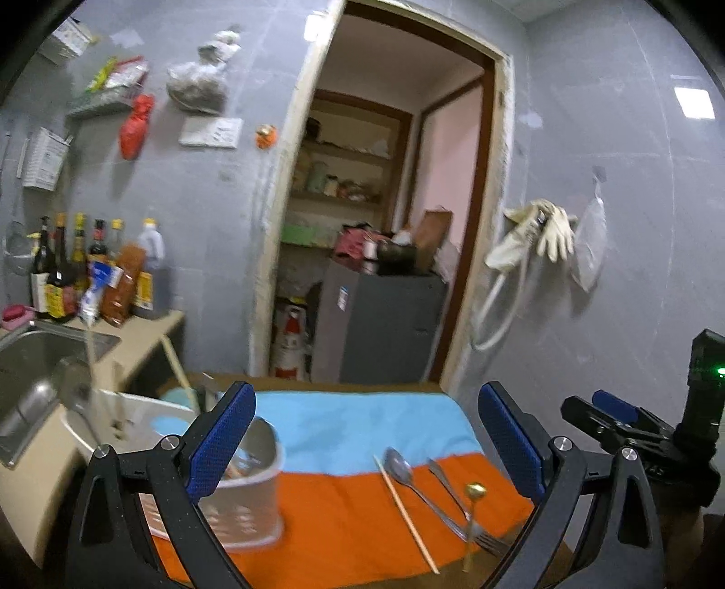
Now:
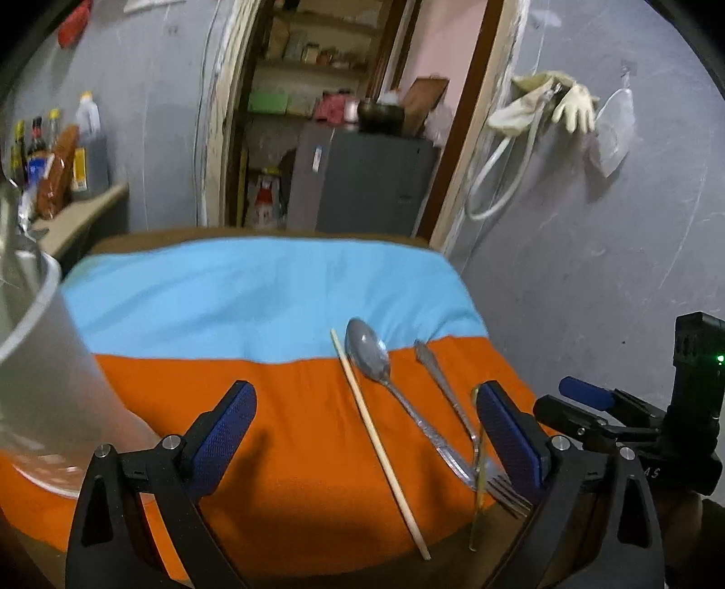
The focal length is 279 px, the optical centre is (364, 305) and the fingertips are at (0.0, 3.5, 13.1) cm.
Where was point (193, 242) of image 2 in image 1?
[269, 392]
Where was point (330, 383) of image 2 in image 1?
[376, 487]
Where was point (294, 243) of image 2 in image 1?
[345, 398]
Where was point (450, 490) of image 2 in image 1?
[450, 542]
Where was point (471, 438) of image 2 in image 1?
[465, 514]
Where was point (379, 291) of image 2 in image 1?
[404, 427]
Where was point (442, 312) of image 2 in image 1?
[448, 439]
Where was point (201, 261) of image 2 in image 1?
[281, 408]
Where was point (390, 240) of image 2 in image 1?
[412, 390]
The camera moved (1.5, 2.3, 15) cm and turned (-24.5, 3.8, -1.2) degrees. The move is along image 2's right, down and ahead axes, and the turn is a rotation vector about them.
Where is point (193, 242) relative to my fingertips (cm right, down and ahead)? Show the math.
In image 1: (269, 392)
Lens distortion: too large to triangulate
Depth ≈ 25.4 cm
Right of the camera ≈ -18.4 cm
Down from the camera ≈ -6.8 cm
From the fingertips = (right, down, depth) − fingertips = (-18.4, -6.8, 25.4) − (0.0, 3.5, 13.1) = (-18.4, -10.3, 12.3) cm
If I closed now, would that point be between the fingertips? no
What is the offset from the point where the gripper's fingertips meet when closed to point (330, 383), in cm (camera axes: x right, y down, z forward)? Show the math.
In image 1: (376, 487)
Lens distortion: too large to triangulate
Depth ≈ 19.7 cm
Right of the camera ≈ -2.4 cm
Down from the camera ≈ 5.7 cm
From the fingertips = (right, down, depth) − fingertips = (-2.4, 5.7, 19.7) − (0.0, 3.5, 13.1) = (-2.4, 2.2, 6.6) cm
If I closed now, would that point be between the fingertips? no
